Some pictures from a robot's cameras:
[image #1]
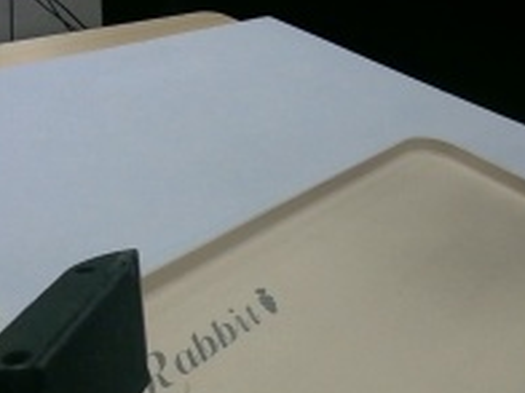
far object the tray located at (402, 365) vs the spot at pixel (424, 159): The spot at pixel (424, 159).
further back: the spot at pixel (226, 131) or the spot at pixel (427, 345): The spot at pixel (226, 131).
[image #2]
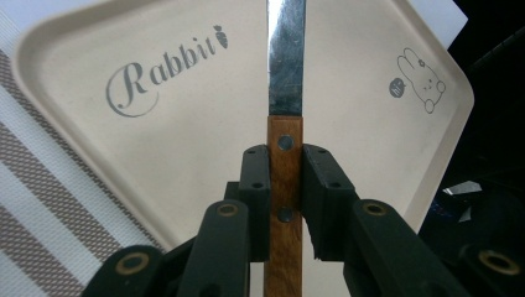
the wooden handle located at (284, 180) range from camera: 10 centimetres.
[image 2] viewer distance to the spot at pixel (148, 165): 16 centimetres.
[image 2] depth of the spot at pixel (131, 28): 18 centimetres.
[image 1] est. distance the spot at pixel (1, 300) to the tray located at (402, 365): 21 centimetres.
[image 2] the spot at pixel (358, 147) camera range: 24 centimetres.
